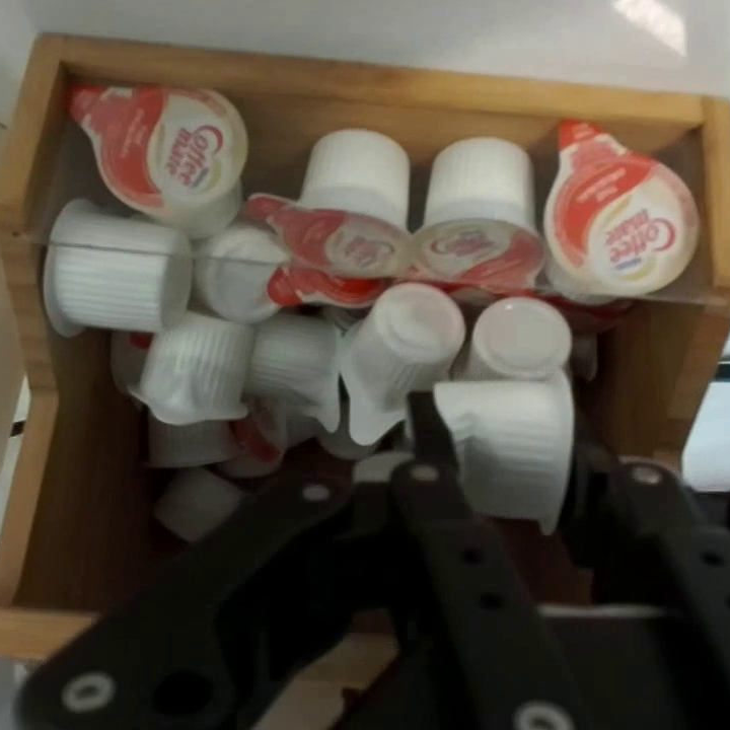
| width across the small white ribbed cup near (200, 353) | 27 mm |
